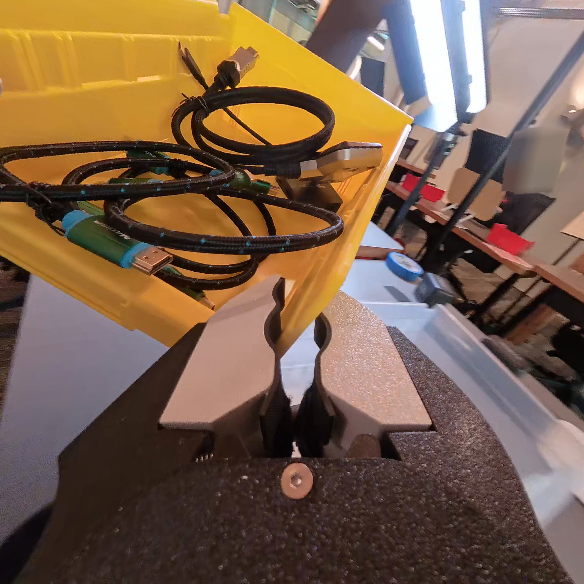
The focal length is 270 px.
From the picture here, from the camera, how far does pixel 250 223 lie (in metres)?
0.229

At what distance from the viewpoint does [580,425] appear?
448 millimetres

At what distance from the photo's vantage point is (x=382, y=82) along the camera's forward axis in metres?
2.189

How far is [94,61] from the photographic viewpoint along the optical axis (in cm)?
18.0

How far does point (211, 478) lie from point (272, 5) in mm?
7254

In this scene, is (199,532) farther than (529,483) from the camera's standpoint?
No

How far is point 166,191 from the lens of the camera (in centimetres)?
12.9

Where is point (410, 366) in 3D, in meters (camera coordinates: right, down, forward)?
(0.036, 0.022, 0.078)

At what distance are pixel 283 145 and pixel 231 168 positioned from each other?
57 millimetres

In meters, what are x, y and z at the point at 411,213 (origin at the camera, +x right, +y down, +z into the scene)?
(0.901, -0.595, 1.975)

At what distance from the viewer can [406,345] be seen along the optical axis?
85 millimetres

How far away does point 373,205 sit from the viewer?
0.143 m

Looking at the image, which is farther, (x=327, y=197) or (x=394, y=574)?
(x=327, y=197)

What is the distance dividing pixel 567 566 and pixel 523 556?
391 millimetres

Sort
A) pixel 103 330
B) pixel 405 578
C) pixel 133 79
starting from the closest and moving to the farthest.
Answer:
pixel 405 578, pixel 133 79, pixel 103 330

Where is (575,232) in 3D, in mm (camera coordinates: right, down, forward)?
(2293, -483, 2068)

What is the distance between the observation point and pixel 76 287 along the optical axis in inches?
4.76

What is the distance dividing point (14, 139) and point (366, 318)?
22.0cm

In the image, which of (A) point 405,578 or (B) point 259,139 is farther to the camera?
(B) point 259,139

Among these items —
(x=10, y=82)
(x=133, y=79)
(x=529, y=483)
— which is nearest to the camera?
(x=10, y=82)

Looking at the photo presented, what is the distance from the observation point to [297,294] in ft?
0.407

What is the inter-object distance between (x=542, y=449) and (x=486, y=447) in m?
0.476

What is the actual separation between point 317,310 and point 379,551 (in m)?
0.069
